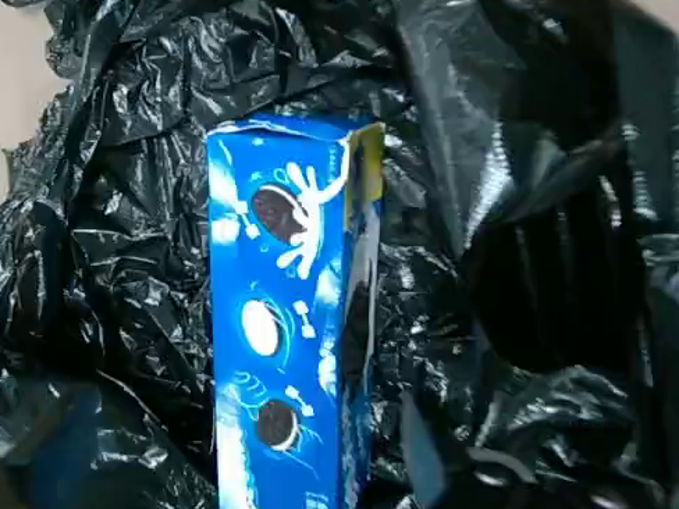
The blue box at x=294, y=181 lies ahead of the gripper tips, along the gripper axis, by 4 cm.
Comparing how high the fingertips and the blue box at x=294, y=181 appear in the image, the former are lower.
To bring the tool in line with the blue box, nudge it right.
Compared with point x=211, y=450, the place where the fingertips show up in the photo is higher.
